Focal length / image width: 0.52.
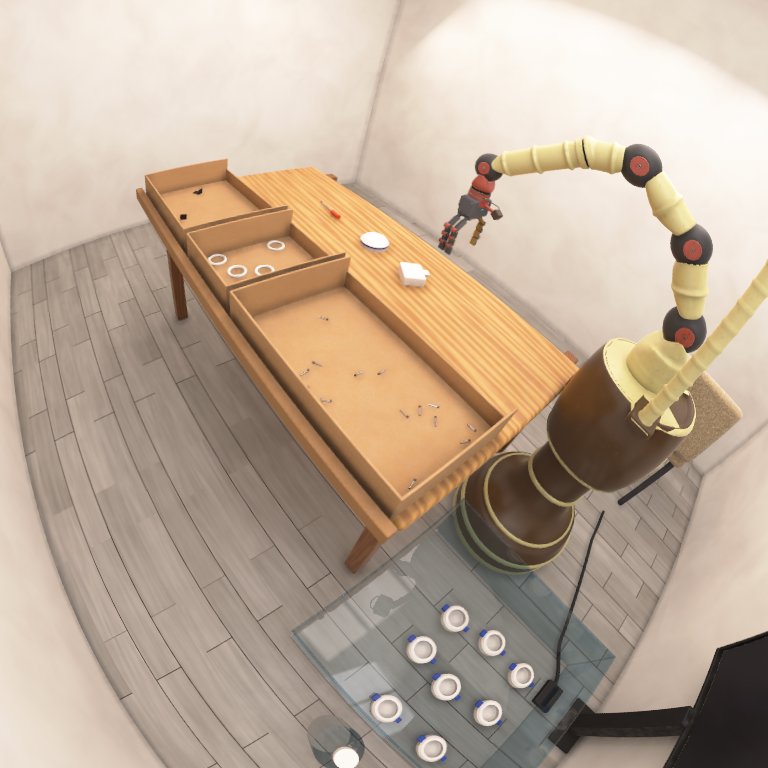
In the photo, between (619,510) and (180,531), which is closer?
(180,531)

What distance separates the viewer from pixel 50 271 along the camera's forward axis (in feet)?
6.409

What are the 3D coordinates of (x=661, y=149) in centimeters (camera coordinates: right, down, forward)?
(160.0, -135.2, 161.6)

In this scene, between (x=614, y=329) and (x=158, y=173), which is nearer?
(x=158, y=173)

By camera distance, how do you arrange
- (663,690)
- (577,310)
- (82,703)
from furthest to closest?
(577,310) → (663,690) → (82,703)

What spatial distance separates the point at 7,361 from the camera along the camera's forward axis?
139.5 centimetres

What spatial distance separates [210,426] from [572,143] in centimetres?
166.1

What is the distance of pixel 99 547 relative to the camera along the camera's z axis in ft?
3.739

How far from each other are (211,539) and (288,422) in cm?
79.7

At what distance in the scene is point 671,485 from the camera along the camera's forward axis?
79.07 inches

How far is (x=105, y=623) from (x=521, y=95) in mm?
3557

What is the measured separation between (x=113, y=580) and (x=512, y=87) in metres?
3.463

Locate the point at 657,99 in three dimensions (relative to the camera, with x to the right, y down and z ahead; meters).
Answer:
(1.564, -1.626, 1.473)

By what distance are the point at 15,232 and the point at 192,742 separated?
3.011 m

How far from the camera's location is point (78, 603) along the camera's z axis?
978 mm

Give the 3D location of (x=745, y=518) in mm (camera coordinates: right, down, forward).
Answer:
(1764, 656, 1290)

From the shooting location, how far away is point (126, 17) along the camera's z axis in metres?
1.270

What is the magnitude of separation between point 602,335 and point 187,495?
2624 mm

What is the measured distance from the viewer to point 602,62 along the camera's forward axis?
1.581m

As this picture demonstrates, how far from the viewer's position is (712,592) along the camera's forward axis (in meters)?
1.128

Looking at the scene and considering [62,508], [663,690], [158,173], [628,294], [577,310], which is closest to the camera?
[663,690]

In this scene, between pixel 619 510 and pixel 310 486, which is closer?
pixel 310 486

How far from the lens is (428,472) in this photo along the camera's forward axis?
2.871 feet
